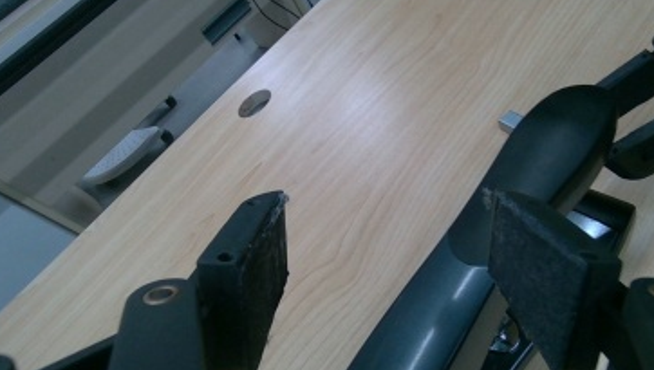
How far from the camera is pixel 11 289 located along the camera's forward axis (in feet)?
4.189

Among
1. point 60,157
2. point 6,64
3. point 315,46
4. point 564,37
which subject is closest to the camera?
point 564,37

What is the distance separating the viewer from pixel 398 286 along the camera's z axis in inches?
10.16

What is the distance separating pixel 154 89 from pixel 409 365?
151.4cm

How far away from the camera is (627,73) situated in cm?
18.9

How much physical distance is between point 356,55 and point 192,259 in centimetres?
28.7

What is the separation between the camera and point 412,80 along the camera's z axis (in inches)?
15.05

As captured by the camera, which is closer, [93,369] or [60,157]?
[93,369]

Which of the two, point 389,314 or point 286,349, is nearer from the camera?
point 389,314

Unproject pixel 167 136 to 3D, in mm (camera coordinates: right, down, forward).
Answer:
(-753, -229, 1905)

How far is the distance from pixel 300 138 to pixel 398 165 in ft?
0.419

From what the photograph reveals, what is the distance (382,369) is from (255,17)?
5.321 feet

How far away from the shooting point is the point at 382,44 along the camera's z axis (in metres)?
0.448

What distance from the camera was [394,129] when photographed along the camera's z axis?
352 mm

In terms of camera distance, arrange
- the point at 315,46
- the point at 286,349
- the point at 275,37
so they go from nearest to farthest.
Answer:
the point at 286,349, the point at 315,46, the point at 275,37

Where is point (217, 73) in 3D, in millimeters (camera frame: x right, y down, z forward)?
(-580, -597, 2145)

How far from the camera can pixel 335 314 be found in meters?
0.268

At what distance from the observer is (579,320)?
2.56 inches

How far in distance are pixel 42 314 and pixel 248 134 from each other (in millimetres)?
299

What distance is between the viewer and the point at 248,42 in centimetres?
219.1

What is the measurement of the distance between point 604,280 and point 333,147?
0.322 m

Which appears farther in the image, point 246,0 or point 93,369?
point 246,0

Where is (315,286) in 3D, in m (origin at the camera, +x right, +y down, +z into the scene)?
(-0.008, 0.075, 0.290)
